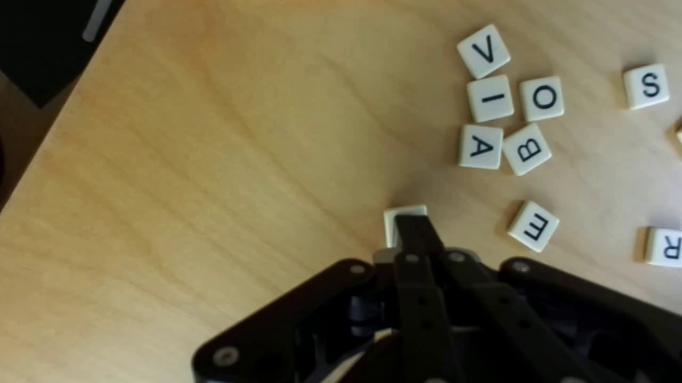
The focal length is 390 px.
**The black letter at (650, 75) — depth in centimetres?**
18.5 cm

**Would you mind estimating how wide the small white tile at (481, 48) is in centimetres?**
2.0 cm

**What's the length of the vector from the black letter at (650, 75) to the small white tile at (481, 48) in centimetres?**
8.5 cm

